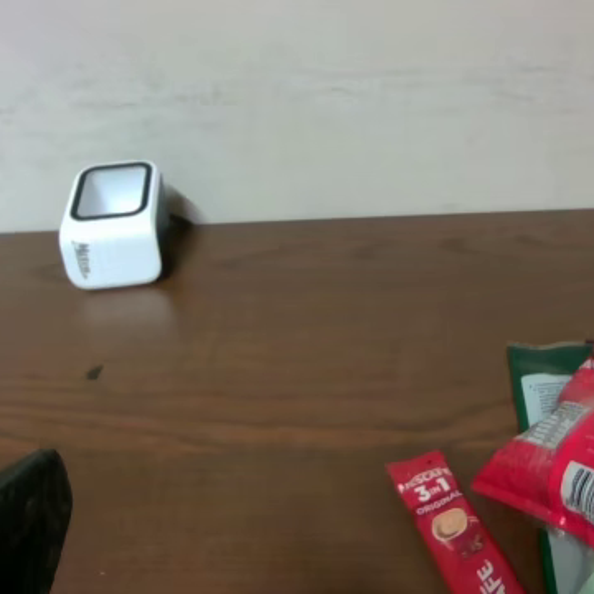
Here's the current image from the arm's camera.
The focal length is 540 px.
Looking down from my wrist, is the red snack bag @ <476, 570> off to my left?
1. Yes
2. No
2.
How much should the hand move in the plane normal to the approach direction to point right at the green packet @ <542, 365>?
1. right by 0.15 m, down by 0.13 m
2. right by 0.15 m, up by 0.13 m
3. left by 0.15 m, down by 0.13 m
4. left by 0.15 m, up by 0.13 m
1.
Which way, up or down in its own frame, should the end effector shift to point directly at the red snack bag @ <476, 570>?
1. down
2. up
1.
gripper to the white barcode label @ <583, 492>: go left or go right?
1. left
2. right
2.
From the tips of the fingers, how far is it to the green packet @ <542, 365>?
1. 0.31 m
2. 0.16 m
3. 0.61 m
1.
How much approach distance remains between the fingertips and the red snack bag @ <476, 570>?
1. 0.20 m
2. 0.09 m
2.
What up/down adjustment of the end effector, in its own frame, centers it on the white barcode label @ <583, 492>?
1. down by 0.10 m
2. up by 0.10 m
1.
